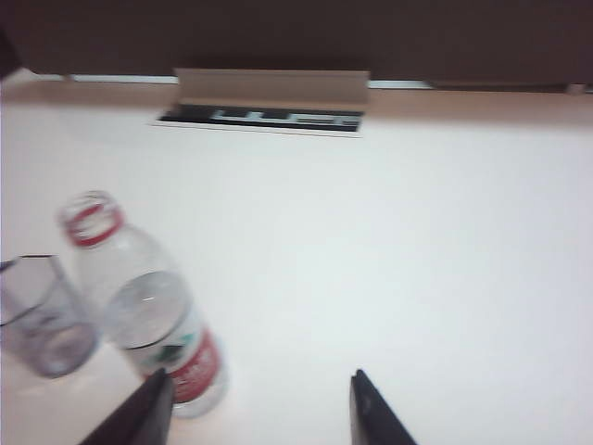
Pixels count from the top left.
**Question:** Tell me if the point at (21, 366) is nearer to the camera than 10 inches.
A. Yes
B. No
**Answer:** B

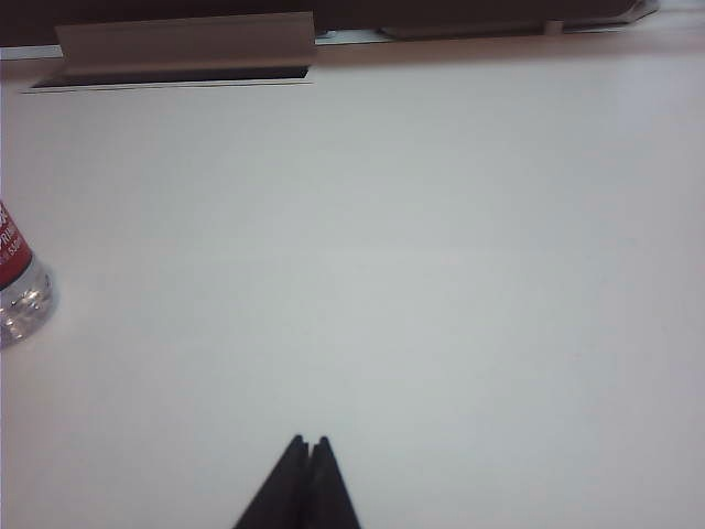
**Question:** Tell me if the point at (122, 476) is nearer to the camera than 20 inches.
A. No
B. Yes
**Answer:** B

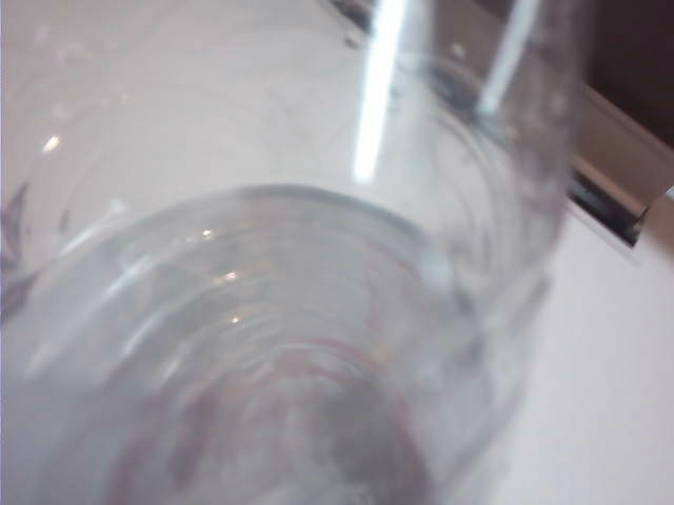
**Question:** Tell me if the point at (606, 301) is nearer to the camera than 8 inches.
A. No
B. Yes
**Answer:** A

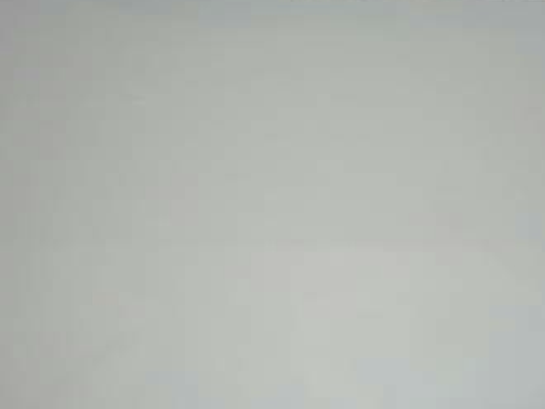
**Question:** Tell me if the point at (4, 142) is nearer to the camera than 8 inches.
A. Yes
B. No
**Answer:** B

